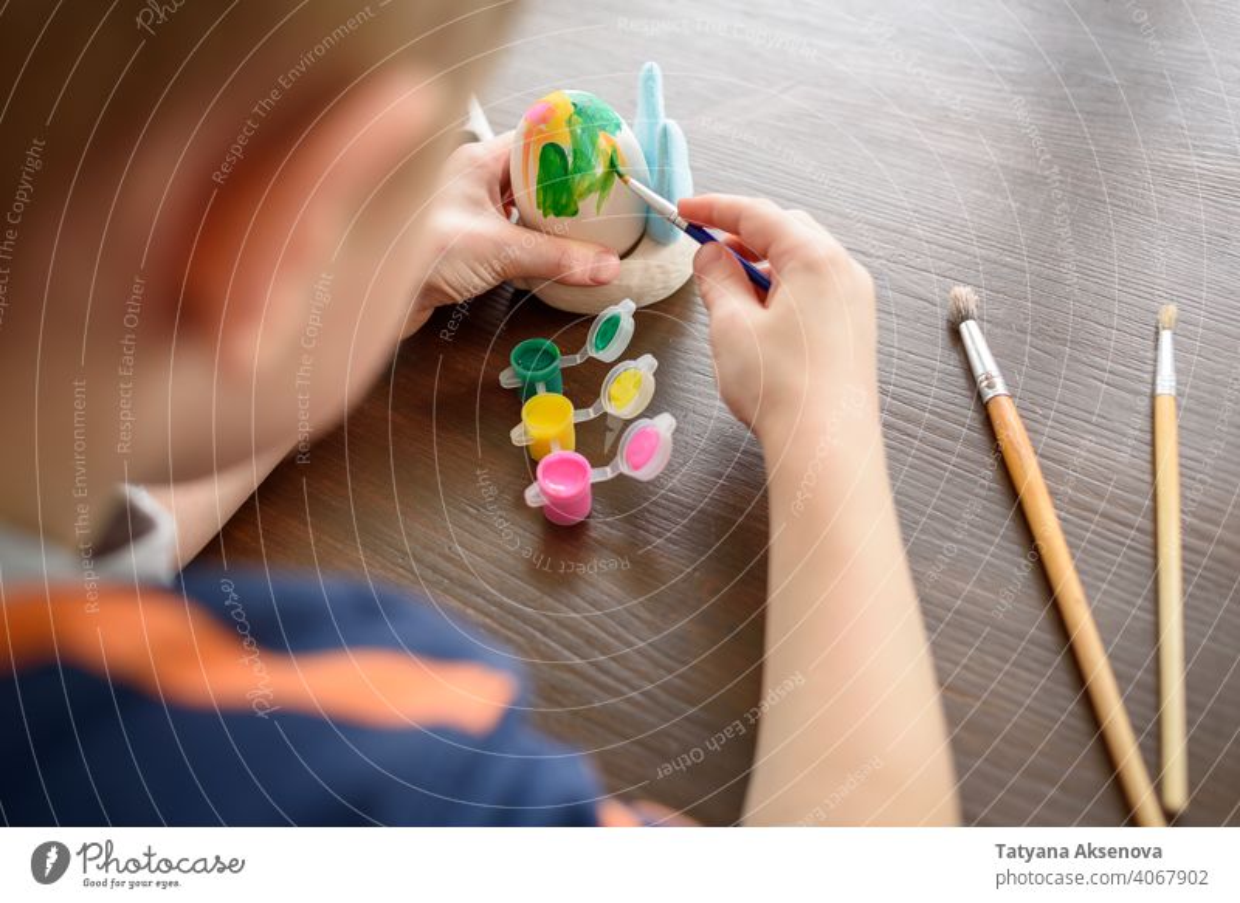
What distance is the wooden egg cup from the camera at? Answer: It's roughly 546mm from the lens.
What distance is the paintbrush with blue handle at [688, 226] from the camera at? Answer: It's roughly 541mm from the lens.
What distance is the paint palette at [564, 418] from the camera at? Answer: It's roughly 507mm from the lens.
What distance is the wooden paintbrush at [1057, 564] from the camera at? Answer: It's roughly 472mm from the lens.
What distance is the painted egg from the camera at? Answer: It's roughly 539mm from the lens.
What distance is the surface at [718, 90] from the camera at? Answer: It's roughly 614mm from the lens.
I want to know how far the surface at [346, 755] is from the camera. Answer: The depth is 474mm.
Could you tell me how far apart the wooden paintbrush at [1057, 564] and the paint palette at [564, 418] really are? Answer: 168mm
